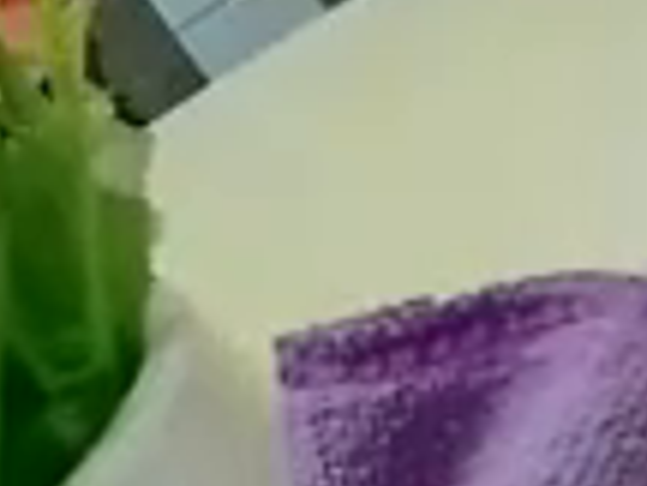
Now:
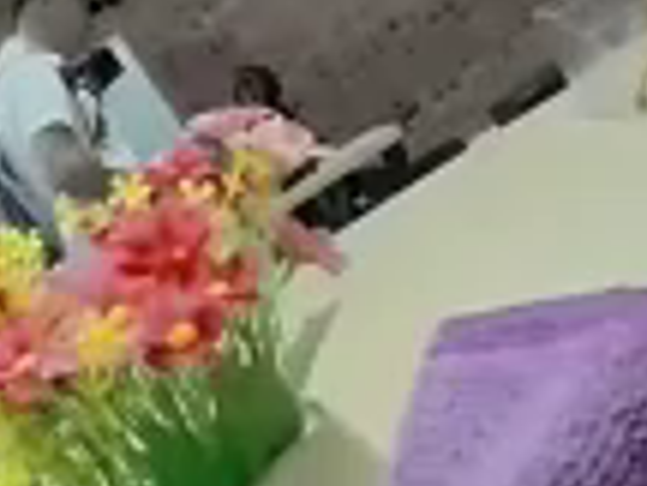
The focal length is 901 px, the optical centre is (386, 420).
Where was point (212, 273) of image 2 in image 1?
moved
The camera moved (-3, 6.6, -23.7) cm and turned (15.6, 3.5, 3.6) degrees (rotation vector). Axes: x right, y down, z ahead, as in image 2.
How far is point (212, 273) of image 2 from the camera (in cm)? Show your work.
In image 1: it moved, so can't triangulate
Depth ~ 27.0 cm
